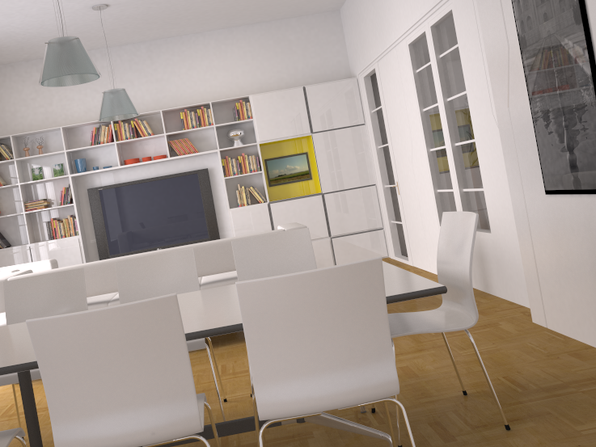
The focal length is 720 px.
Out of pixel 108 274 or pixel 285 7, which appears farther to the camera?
pixel 285 7

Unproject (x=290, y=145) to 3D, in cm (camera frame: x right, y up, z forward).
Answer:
(-10, 108, 992)

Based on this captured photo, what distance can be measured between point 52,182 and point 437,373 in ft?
22.8

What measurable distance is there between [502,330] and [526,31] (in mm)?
1956

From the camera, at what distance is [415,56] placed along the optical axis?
23.4 ft

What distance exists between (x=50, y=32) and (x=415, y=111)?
445 centimetres

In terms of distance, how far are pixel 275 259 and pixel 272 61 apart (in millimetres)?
6162

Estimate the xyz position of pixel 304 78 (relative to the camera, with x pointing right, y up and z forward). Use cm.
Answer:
(9, 203, 999)

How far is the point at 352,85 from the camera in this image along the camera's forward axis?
968 centimetres

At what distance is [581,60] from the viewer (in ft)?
12.1

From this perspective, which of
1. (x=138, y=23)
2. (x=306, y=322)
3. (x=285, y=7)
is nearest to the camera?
(x=306, y=322)

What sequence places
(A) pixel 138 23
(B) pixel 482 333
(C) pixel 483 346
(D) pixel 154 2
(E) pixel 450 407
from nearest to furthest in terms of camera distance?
(E) pixel 450 407 < (C) pixel 483 346 < (B) pixel 482 333 < (D) pixel 154 2 < (A) pixel 138 23

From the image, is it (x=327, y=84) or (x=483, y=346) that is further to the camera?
(x=327, y=84)

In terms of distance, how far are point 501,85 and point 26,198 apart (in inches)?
272

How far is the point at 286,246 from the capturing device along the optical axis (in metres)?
4.32

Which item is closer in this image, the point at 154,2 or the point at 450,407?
the point at 450,407

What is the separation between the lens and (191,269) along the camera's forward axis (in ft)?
13.9

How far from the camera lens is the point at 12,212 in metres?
9.55

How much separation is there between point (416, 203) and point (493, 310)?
2590 mm

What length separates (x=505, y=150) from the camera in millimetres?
4885

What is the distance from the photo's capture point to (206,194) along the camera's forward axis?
9.74 m

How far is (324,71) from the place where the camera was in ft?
32.9

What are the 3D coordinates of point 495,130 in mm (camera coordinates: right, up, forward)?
(1467, 695, 5406)
